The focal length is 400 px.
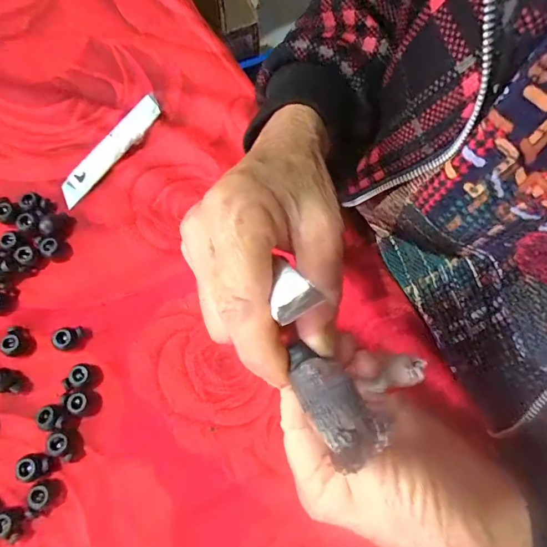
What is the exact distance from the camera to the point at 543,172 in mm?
152

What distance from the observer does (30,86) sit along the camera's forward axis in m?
0.314

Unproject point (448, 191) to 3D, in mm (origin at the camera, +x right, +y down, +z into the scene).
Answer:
(86, -40, 199)

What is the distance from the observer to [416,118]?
0.208m

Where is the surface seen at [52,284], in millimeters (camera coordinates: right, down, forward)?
(-152, 7, 278)

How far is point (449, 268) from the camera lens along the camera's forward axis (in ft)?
0.807

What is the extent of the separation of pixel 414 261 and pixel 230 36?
1.801ft

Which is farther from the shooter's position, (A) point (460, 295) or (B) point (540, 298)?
(A) point (460, 295)

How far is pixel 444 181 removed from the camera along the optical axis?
0.198 meters

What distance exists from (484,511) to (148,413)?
19.2 cm

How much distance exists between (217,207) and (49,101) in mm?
244

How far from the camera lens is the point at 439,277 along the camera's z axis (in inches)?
9.97

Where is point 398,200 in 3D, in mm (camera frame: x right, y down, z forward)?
(73, -43, 235)

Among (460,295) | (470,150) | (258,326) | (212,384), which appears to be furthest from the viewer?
(212,384)

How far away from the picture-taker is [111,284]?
0.927ft

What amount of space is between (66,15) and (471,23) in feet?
1.078

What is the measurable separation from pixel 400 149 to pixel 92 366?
0.235 m

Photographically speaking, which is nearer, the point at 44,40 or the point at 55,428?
the point at 55,428

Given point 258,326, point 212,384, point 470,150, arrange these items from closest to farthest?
point 258,326 → point 470,150 → point 212,384

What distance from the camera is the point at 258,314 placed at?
0.501 ft

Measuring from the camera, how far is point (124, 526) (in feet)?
0.775

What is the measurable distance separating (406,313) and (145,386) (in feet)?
0.595

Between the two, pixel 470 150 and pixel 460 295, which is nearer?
pixel 470 150
